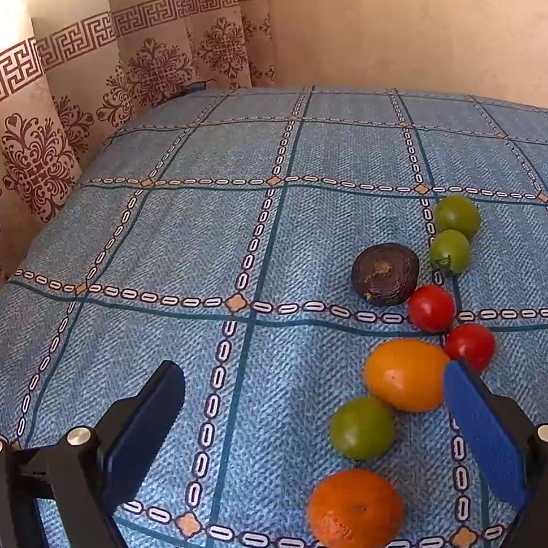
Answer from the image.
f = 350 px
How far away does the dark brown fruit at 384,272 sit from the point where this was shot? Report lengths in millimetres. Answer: Approx. 198 millimetres.
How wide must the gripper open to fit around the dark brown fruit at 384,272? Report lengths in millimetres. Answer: Approx. 39 millimetres.
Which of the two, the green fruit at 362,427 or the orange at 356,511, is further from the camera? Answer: The green fruit.
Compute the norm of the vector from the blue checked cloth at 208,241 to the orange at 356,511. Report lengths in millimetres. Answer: Approx. 205 millimetres.
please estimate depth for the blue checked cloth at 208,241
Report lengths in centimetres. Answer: Approx. 25 centimetres.
